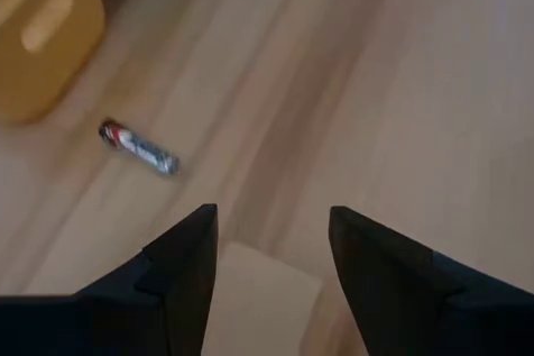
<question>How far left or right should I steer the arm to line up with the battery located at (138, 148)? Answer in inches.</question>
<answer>It comes to 2.3in to the left.</answer>
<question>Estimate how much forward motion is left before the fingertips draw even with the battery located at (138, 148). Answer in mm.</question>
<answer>Something like 65mm.</answer>
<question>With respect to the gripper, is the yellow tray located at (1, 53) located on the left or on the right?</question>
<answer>My answer: left.</answer>
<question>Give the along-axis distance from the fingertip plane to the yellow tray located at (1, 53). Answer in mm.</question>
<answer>55mm.</answer>
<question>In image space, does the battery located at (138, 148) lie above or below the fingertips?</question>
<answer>The battery located at (138, 148) appears above the fingertips in the image.</answer>
